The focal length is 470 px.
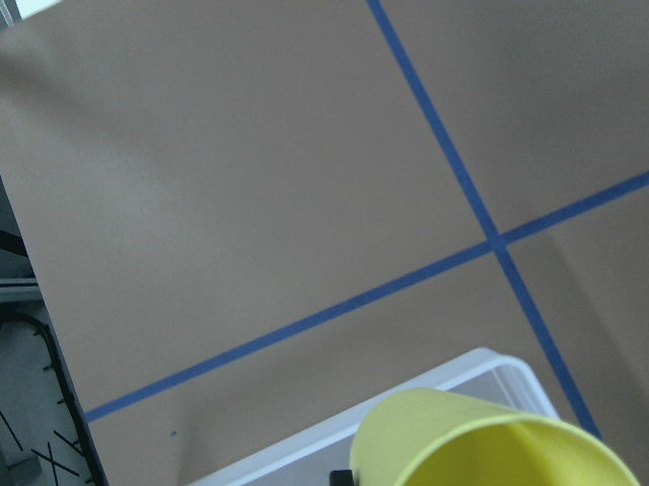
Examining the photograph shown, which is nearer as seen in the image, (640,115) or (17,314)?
(640,115)

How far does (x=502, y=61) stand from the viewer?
37.0 cm

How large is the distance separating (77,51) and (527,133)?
41.7 centimetres

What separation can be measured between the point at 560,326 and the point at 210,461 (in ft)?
0.998

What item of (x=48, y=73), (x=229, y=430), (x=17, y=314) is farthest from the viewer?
(x=17, y=314)

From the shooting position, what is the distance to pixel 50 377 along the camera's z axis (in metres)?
1.212

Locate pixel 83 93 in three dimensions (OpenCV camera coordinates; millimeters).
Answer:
(-230, -145, 449)

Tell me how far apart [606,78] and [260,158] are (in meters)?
0.279

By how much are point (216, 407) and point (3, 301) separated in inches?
38.10

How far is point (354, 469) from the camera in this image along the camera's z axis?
173 millimetres

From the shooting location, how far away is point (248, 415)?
1.304ft

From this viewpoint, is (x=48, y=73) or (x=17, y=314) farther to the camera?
(x=17, y=314)

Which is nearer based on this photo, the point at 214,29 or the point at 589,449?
the point at 589,449

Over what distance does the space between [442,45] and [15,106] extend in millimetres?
410

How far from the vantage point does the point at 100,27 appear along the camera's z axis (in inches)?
17.69

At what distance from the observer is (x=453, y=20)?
0.380 metres

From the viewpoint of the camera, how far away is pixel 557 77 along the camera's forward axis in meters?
0.361

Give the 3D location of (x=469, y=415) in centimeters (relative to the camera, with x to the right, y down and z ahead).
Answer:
(4.7, 5.5, 15.3)

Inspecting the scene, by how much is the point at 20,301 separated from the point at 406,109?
3.786 ft

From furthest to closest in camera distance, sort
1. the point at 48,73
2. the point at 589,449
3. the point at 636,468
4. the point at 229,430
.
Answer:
the point at 48,73, the point at 229,430, the point at 636,468, the point at 589,449

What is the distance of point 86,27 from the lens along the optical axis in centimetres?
45.3

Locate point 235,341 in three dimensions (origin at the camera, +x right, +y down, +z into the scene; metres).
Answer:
(-0.076, 0.082, 0.404)

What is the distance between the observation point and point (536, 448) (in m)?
0.185
